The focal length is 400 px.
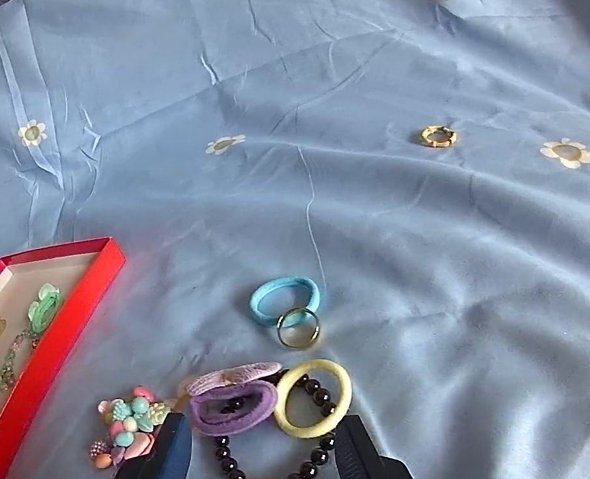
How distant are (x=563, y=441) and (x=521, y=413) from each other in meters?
0.023

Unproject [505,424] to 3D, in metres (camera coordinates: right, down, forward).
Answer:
(0.086, 0.068, 0.130)

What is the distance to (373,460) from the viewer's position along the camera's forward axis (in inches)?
3.30

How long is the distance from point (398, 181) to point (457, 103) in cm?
16.0

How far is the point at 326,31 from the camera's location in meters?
0.440

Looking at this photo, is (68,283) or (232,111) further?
(232,111)

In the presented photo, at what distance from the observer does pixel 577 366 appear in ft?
0.448

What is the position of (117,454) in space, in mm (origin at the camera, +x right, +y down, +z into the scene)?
(-87, 103, 160)

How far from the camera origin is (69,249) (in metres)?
0.351

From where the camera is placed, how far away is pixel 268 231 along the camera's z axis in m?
0.277

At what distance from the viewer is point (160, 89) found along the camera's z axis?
0.495 meters

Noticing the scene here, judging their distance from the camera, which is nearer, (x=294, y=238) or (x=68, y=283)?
(x=294, y=238)

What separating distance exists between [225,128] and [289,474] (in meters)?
0.391

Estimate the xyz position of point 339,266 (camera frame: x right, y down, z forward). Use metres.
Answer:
(0.026, 0.015, 0.233)

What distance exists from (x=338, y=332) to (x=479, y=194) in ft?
0.406

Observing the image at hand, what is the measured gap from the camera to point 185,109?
0.487m

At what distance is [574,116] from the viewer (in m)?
0.308

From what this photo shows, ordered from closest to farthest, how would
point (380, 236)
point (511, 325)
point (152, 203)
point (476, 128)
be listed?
point (511, 325) < point (380, 236) < point (476, 128) < point (152, 203)

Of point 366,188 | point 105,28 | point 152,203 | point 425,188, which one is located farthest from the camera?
point 105,28

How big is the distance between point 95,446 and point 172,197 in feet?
0.793

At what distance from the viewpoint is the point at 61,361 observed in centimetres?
25.2

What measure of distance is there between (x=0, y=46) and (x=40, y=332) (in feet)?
1.683

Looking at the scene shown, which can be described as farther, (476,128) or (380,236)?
(476,128)
